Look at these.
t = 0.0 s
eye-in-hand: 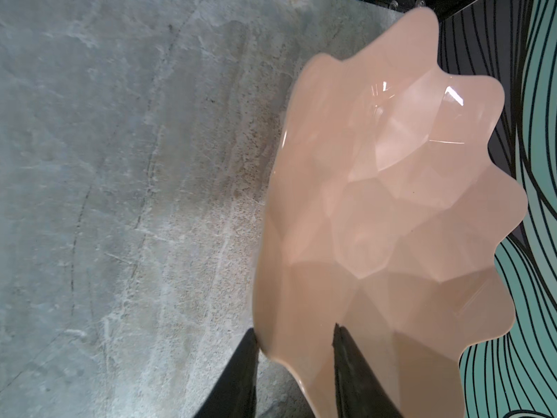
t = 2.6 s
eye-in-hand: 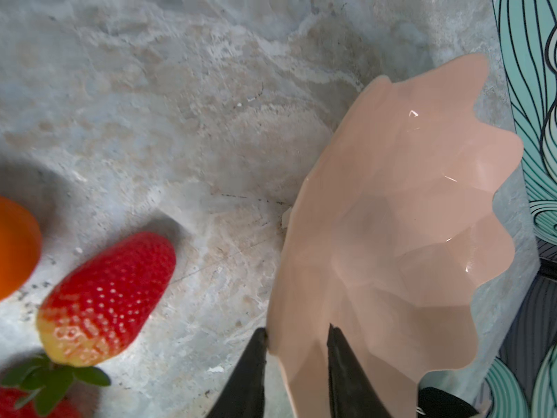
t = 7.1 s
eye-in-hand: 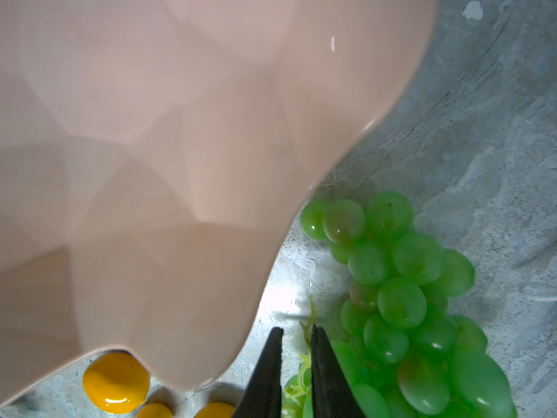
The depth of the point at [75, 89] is 10.6 cm.
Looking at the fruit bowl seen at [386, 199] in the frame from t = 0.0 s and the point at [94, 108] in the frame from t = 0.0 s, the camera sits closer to the point at [94, 108] in the frame from t = 0.0 s.
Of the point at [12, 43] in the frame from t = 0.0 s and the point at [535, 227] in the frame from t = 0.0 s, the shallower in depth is the point at [12, 43] in the frame from t = 0.0 s.
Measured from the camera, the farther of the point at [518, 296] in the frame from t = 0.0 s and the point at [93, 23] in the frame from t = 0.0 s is the point at [518, 296] in the frame from t = 0.0 s.
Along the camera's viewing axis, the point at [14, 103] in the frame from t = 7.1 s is 11.0 cm out.
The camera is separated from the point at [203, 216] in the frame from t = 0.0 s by 15.3 cm.
